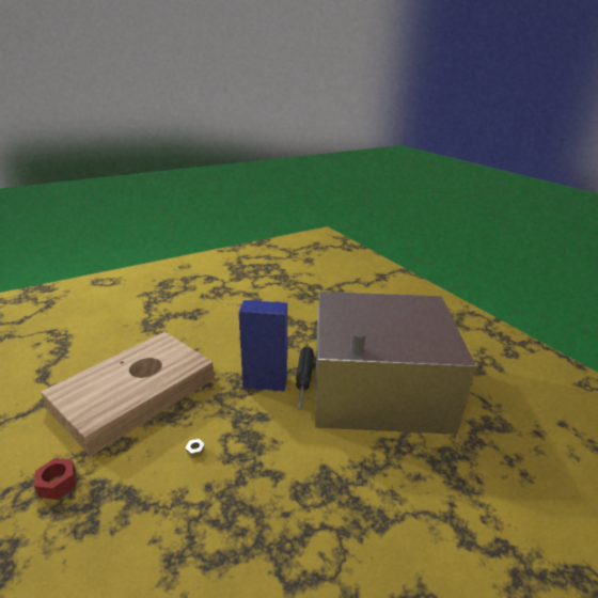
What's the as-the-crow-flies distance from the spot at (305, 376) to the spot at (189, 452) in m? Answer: ~0.13 metres
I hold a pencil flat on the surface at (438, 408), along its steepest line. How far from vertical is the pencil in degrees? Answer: ~0°
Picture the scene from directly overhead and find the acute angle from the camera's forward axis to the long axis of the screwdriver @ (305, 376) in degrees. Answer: ~5°
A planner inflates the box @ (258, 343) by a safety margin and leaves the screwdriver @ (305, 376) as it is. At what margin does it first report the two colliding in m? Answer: ~0.01 metres
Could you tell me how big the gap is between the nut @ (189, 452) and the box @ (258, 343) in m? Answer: ~0.08 metres
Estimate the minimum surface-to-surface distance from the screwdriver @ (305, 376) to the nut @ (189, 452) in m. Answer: ~0.09 metres
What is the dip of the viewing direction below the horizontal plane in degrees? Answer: ~29°
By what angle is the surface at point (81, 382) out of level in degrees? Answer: ~0°
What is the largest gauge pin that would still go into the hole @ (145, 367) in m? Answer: ~0.03 metres
